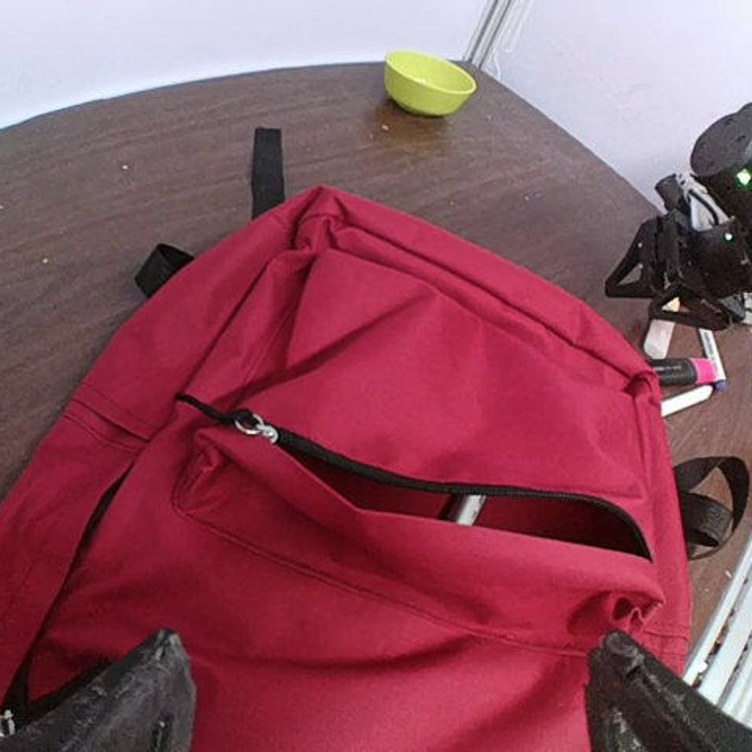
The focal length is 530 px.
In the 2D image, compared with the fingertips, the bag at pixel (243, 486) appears higher.
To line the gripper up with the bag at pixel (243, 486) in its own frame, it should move 2.5in left and 1.6in down.
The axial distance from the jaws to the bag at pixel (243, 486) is 4.8in.
